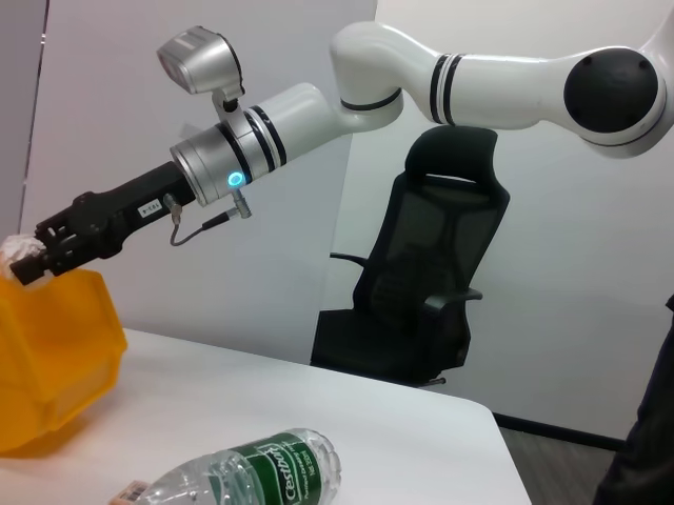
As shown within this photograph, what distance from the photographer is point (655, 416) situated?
4.025 feet

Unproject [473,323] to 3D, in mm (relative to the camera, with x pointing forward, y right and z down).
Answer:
(2694, 602, 286)

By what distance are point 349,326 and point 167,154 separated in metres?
1.520

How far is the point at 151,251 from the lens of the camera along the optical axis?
0.834 meters

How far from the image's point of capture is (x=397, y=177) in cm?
242.2

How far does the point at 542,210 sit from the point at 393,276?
71.6cm

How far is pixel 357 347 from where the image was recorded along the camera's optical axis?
2023 mm

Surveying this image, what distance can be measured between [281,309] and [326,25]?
0.366 meters

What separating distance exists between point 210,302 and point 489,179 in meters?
1.585

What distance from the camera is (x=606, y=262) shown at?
261.4cm

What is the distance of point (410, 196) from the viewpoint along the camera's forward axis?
2.379 m

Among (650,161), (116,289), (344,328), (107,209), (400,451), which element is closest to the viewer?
(107,209)

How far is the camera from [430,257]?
2.315 meters

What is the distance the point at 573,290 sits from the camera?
2641 millimetres

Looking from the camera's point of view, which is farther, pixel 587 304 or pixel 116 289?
pixel 587 304

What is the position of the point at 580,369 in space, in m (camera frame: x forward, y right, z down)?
(2.708, 1.050, 0.480)

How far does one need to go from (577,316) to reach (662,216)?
1.689 feet

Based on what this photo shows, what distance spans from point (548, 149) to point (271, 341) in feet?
6.605

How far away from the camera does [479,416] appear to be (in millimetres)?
738

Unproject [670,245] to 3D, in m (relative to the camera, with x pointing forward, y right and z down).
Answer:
(2.596, 1.364, -0.040)

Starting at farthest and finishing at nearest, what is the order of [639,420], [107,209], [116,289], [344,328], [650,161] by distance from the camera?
[650,161] > [344,328] > [639,420] > [116,289] > [107,209]

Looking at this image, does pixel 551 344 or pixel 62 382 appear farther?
pixel 551 344
